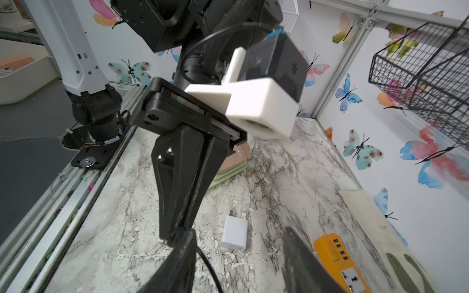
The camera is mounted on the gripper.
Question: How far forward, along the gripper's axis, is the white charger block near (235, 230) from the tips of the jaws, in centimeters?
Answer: about 16.1 centimeters

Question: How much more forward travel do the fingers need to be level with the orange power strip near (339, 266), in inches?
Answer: about 5.0 inches

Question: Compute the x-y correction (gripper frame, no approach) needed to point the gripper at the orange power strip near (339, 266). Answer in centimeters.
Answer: right by 20.2 centimeters, then down by 25.2 centimeters

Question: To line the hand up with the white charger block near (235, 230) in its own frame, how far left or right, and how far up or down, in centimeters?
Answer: left by 0.2 centimeters, then down by 20.1 centimeters

